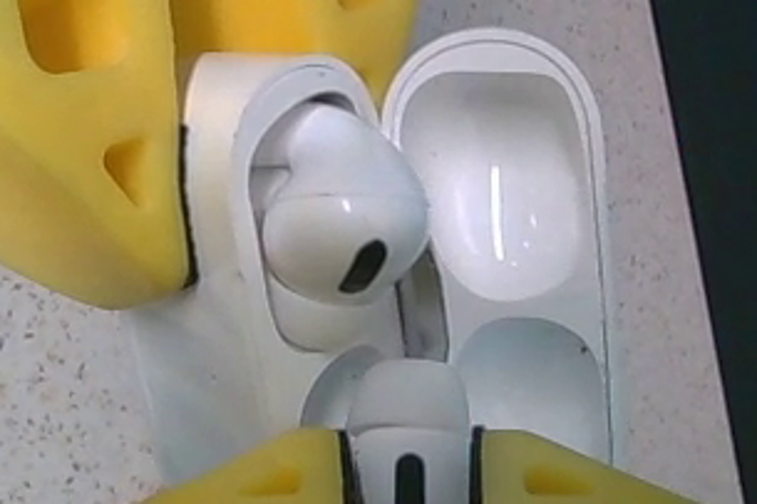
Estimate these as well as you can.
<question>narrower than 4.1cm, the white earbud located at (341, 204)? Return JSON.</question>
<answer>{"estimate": true}</answer>
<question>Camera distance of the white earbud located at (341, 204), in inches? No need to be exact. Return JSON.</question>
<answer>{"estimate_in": 3}</answer>
